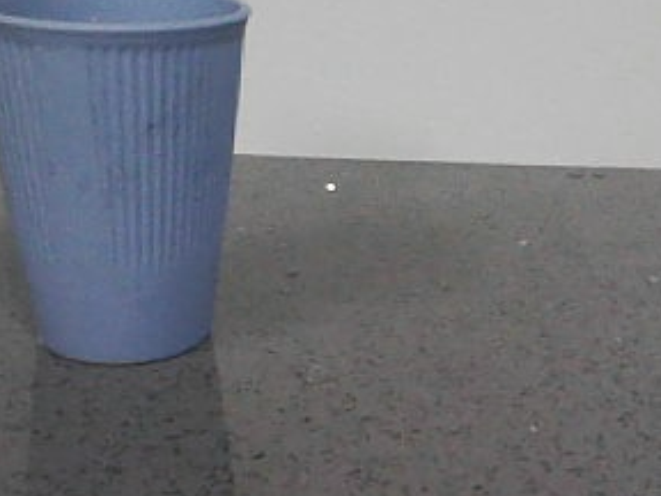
Which object has the greater depth, the surface at x=251, y=205 or the light blue ribbed cup at x=111, y=171? -> I'd go with the surface at x=251, y=205.
Which object has the greater depth, the surface at x=246, y=492 or the surface at x=170, y=276? -> I'd go with the surface at x=170, y=276.
How much distance separates the camera from the surface at x=572, y=421? -> The surface at x=572, y=421 sits about 33.0 cm away.
What's the distance from my viewpoint to the surface at x=63, y=361? -> About 35.6 cm from the camera.
How far back from the lens is the surface at x=180, y=122? -> About 32.3 cm.
